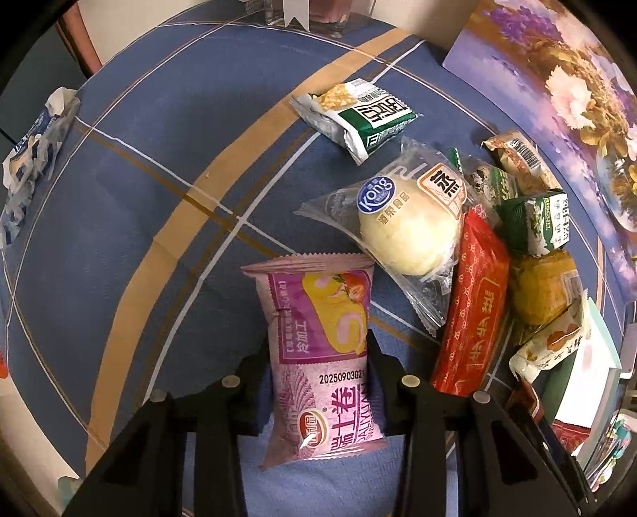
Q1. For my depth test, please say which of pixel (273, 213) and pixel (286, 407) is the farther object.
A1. Pixel (273, 213).

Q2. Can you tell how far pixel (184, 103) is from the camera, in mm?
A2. The camera is 148 mm from pixel (184, 103).

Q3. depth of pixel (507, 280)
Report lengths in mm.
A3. It's roughly 125 mm from the lens.

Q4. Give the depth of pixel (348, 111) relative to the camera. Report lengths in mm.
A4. Approximately 123 mm.

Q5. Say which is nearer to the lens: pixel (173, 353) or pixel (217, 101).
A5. Pixel (173, 353) is nearer.

